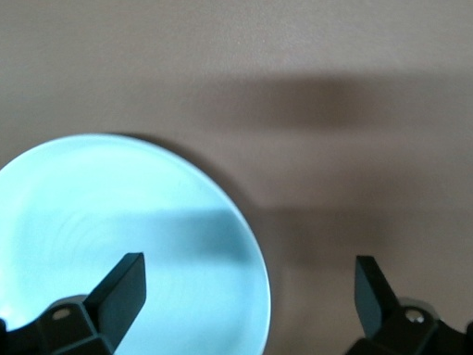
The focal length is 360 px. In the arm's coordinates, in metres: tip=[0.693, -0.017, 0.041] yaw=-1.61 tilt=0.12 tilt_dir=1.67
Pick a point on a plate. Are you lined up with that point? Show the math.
Plate: pixel (86, 199)
Spot straight below the gripper: (266, 228)
Offset right in the picture ~ -0.108 m
Offset up in the picture ~ 0.015 m
Picture right, in the arm's axes = (cos(yaw), sin(yaw)) = (cos(-1.61), sin(-1.61)) = (-0.039, -0.999)
Picture up, in the arm's axes = (-sin(yaw), cos(yaw)) = (0.999, -0.039)
Move = offset right * picture right + offset up * picture up = -0.108 * (-0.039, -0.999) + 0.015 * (0.999, -0.039) = (0.019, 0.107) m
New position = tip + move = (0.693, -0.017) + (0.019, 0.107) = (0.712, 0.090) m
Distance to move = sqrt(0.019**2 + 0.107**2) = 0.109 m
Lined up (within 0.02 m)? 0.109 >= 0.02, so no
